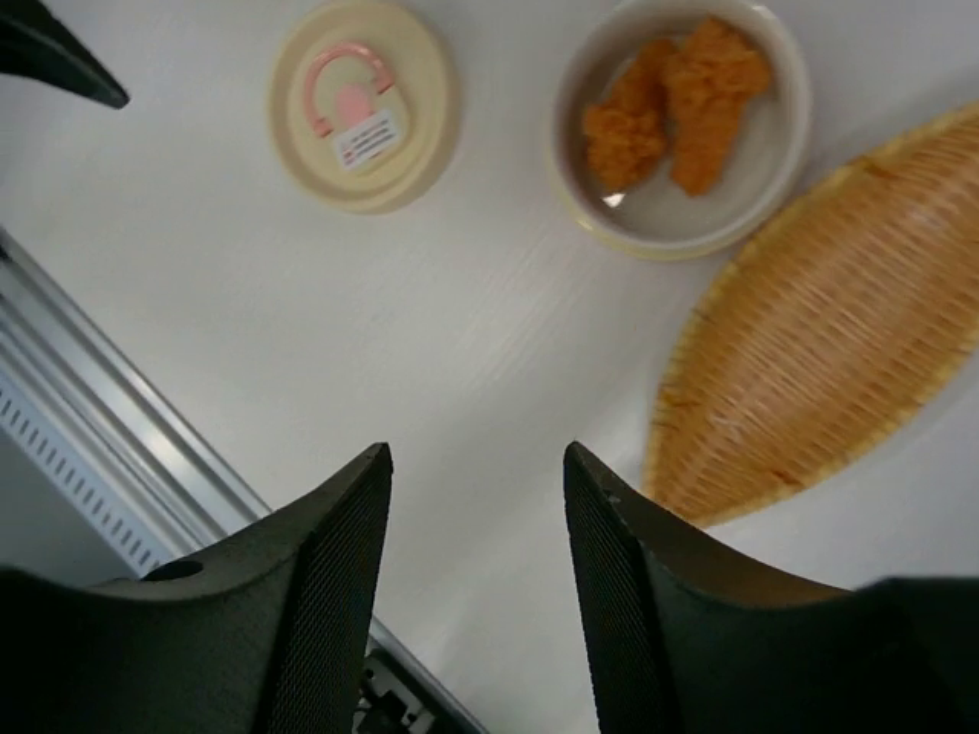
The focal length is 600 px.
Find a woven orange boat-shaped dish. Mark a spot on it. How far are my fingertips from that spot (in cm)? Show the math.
Where the fingertips would meet: pixel (474, 453), depth ≈ 14.9 cm
Woven orange boat-shaped dish: pixel (842, 320), depth ≈ 29.1 cm
Ahead = object depth - fingertip depth = 29.1 - 14.9 = 14.2 cm
Right of the fingertips ≈ 17.7 cm
Down from the fingertips ≈ -4.6 cm
Total distance = sqrt(ahead^2 + right^2 + down^2) = sqrt(14.2^2 + 17.7^2 + (-4.6)^2) = 23.2 cm
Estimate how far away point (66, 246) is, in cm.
43.0
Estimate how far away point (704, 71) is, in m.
0.251
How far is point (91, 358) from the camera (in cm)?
43.9
